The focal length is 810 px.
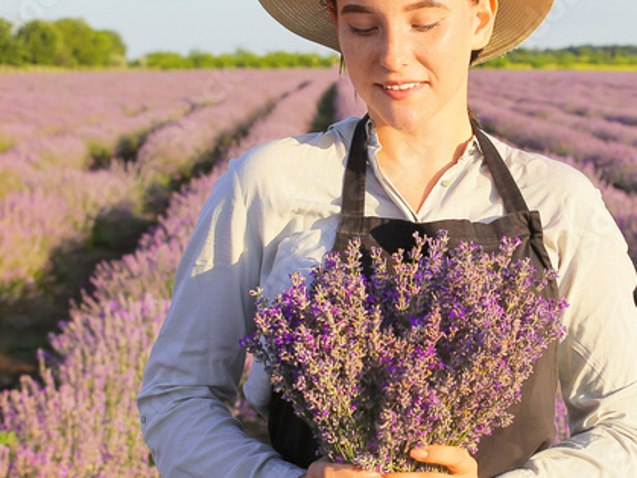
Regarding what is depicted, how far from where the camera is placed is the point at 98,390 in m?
3.28

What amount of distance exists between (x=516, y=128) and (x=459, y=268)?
13.0 metres

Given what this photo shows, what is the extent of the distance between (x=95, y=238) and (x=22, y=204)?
1135 millimetres

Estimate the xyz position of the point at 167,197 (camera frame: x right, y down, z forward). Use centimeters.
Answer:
(-164, -49, 980)

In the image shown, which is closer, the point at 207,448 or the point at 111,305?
the point at 207,448

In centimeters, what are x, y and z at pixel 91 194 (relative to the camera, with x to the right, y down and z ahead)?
(-206, -43, 826)

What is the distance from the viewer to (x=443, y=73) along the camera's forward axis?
1.20 metres

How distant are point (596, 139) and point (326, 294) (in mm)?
11028

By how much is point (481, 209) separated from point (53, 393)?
251 cm

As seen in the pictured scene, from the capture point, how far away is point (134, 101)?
21.9m

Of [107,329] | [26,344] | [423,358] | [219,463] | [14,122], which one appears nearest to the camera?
[423,358]

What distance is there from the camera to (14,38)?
70.5 meters

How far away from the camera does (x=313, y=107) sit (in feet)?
59.9

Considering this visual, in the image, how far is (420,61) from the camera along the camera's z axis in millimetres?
1191

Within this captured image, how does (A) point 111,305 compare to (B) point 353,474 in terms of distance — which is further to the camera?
(A) point 111,305

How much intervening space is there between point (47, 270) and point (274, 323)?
6.27 metres

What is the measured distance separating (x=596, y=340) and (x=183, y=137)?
11.4 m

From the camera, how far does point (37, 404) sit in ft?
12.1

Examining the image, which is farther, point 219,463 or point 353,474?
point 219,463

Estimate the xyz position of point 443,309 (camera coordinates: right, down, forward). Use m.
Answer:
(0.15, 0.09, 0.98)

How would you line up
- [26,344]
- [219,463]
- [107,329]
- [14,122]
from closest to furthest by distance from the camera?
[219,463] < [107,329] < [26,344] < [14,122]

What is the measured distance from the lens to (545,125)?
42.6ft

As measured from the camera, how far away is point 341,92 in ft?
71.4
